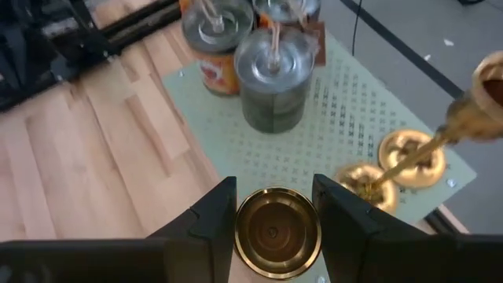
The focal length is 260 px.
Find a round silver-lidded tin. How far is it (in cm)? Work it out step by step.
Position in the image: (275, 90)
Opposite edges: (240, 80), (310, 80)
Span in pixels = 310 - 240 = 70 px
Physical span ≈ 6.4 cm
Distance = focal length · physical span / span in pixels = 260 · 6.4 / 70 = 23.8 cm
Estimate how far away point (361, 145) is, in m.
0.292
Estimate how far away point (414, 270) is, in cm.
4.8
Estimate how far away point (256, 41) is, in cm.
24.9
